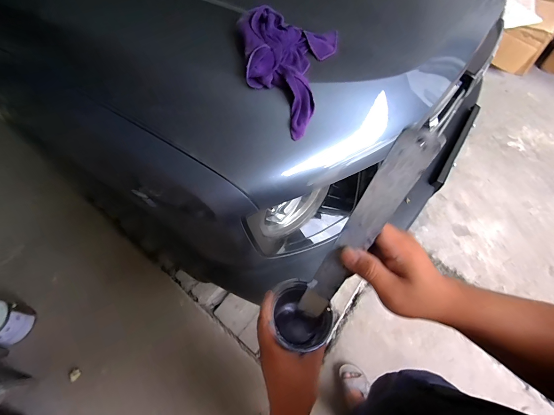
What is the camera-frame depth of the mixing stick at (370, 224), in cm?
28.0
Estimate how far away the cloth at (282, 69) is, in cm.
49.7
